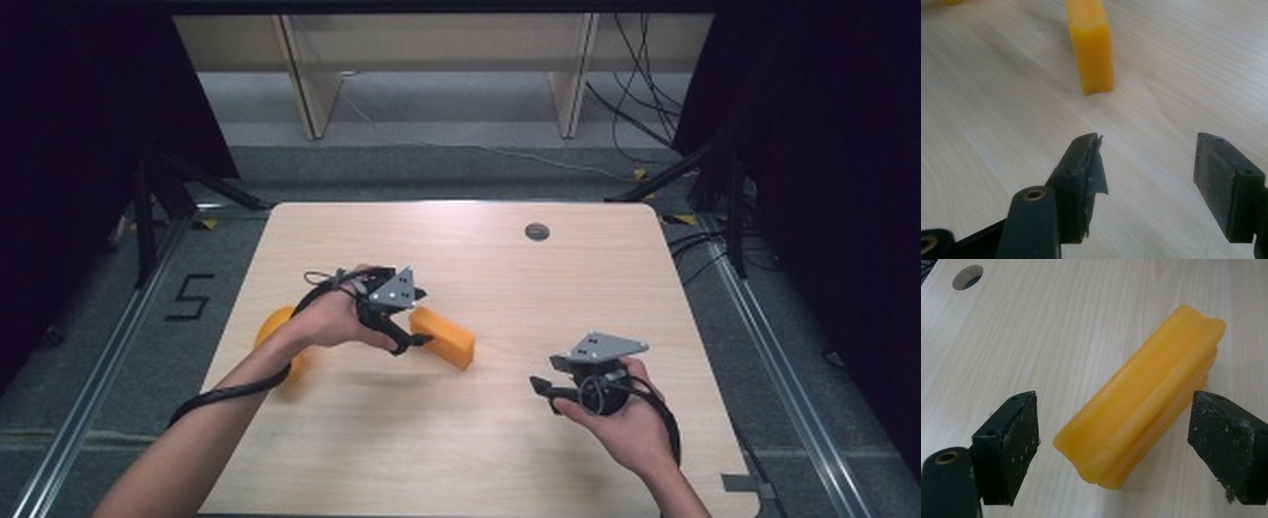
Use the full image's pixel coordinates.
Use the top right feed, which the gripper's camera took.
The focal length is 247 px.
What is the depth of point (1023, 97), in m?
0.23
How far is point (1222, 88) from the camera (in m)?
0.23
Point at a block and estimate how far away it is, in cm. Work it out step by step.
Pixel: (1092, 45)
Edges: (1074, 48), (1111, 41)
Span in pixels = √((1111 - 1074)² + (48 - 41)²) = 38 px
Real span ≈ 3.1 cm
Depth = focal length × real span / span in pixels = 247 × 3.1 / 38 = 20.2 cm
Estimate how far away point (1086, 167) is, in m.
0.08
